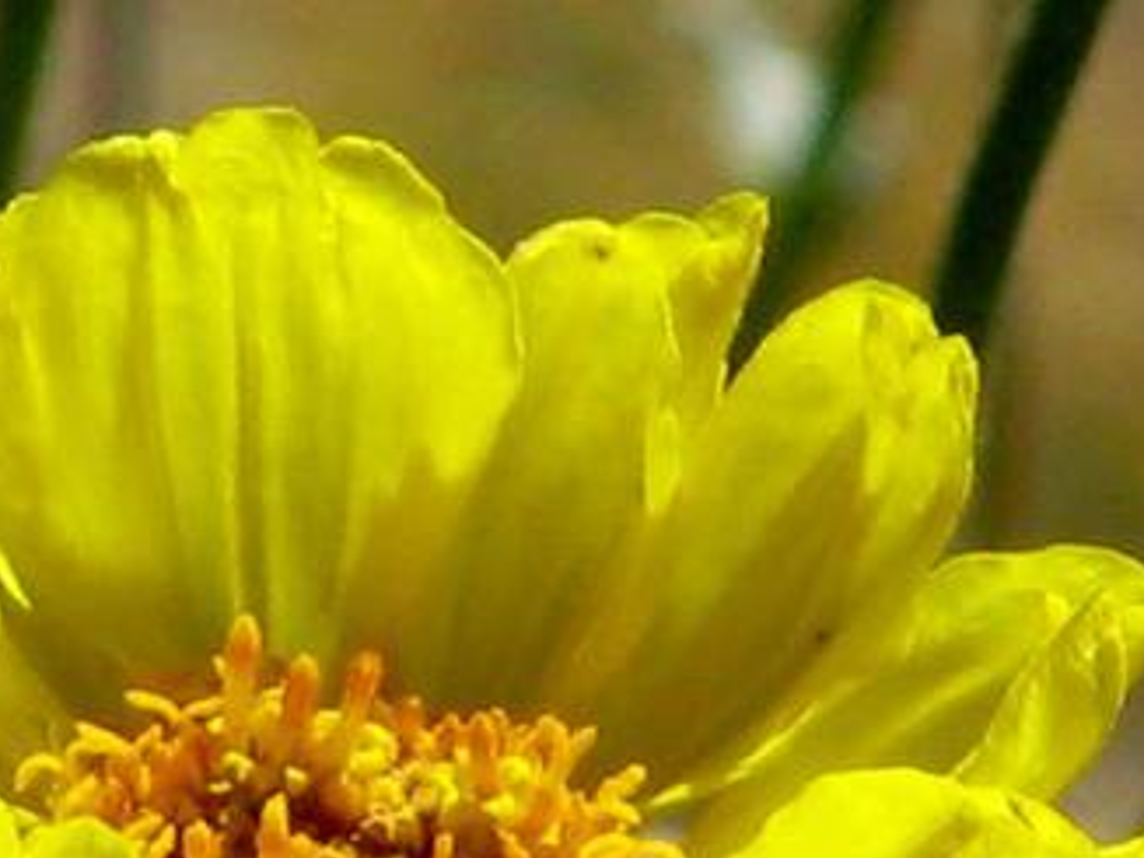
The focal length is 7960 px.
Guess how far the yellow flower located at (397, 702) is from the lens. Give it in centimeters.
Answer:
It's roughly 18.7 centimeters from the lens.
Width across the yellow petal located at (215, 393), please. Give it in centimeters.
Answer:
Around 1.3 centimeters, I'd say.
Could you estimate how far the yellow petal located at (215, 393) is from the camera (centimeters)?
Answer:
18.4 centimeters.
